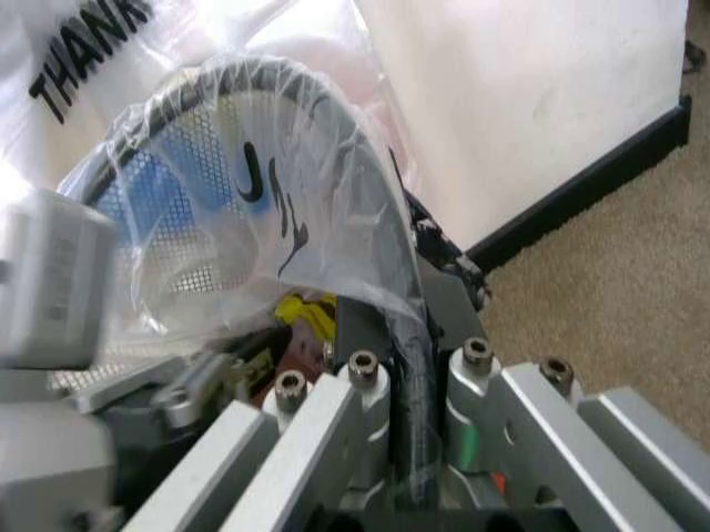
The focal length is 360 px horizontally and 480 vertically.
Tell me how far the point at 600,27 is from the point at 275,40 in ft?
1.184

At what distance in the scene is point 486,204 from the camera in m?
0.485

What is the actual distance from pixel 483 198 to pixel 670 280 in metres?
0.224

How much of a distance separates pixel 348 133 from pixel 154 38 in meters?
0.284

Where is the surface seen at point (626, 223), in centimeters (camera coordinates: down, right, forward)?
(-4.7, 36.9, 47.9)

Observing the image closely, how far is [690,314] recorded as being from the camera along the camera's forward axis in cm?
39.3

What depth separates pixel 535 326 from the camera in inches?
18.59

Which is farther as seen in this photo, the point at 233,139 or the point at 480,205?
the point at 480,205

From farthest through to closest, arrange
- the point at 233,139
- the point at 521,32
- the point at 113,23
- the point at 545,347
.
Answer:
the point at 545,347 → the point at 521,32 → the point at 113,23 → the point at 233,139

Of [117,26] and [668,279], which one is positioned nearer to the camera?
[117,26]

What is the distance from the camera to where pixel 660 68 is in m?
0.439

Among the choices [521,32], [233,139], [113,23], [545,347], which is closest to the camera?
[233,139]

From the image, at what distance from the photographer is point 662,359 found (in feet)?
1.269

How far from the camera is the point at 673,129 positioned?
0.478 metres

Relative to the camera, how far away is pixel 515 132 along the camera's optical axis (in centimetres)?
44.1

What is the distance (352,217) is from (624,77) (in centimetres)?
49.0

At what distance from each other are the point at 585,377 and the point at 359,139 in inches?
16.88

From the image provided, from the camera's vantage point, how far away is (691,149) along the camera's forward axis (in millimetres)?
486

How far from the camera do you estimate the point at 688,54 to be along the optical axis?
56.0 centimetres

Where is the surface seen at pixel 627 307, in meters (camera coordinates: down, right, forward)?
(0.034, 0.331, 0.429)

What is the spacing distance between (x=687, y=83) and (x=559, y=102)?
277mm

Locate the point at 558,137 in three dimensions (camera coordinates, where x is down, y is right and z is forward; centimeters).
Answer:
(-12.6, 26.5, 45.8)

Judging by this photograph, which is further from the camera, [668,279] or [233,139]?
[668,279]
